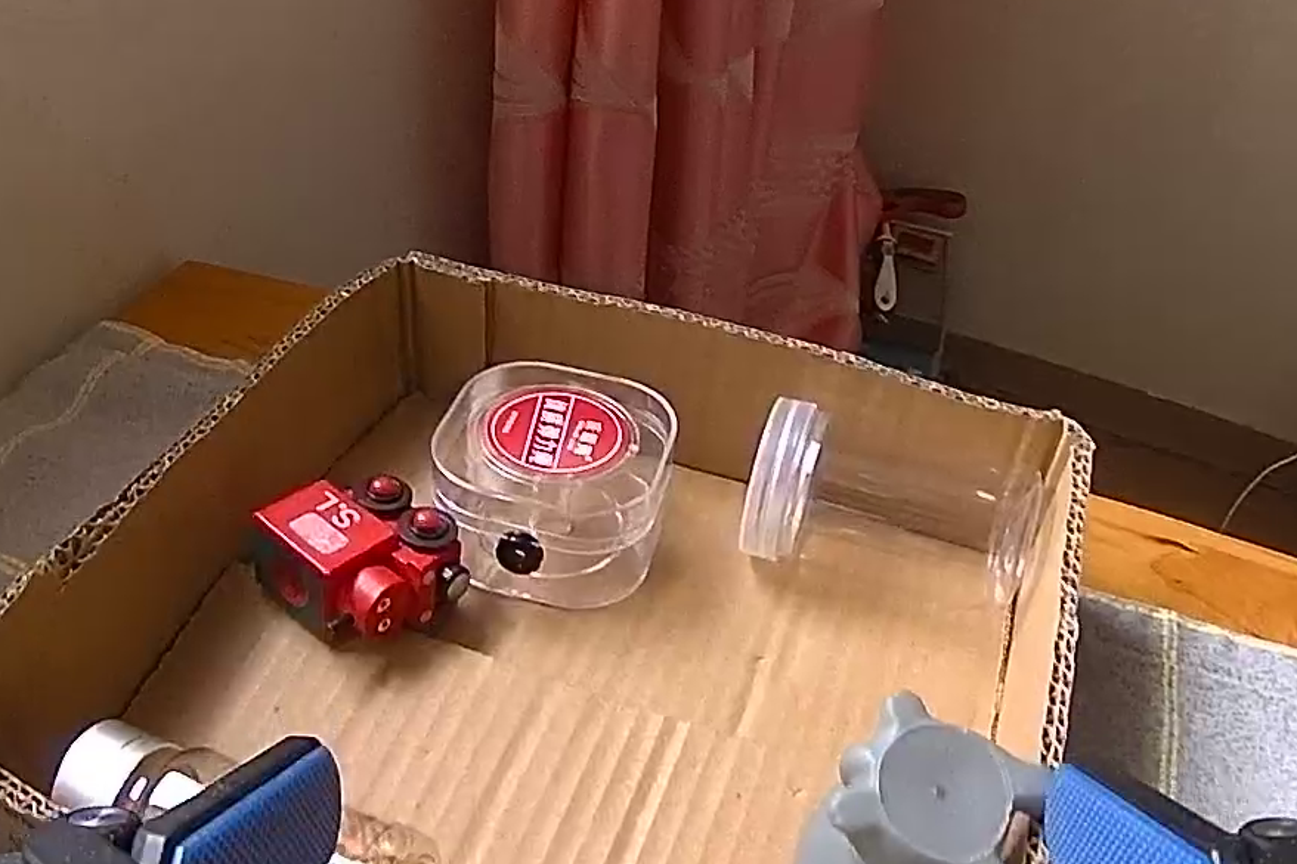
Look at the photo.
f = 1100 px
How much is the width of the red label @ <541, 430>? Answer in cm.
about 4.8 cm
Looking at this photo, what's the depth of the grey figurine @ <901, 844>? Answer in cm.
about 20.7 cm
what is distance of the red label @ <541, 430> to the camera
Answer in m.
about 0.347 m
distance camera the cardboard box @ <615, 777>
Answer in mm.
about 295 mm
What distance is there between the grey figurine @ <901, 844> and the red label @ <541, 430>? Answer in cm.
about 18.9 cm
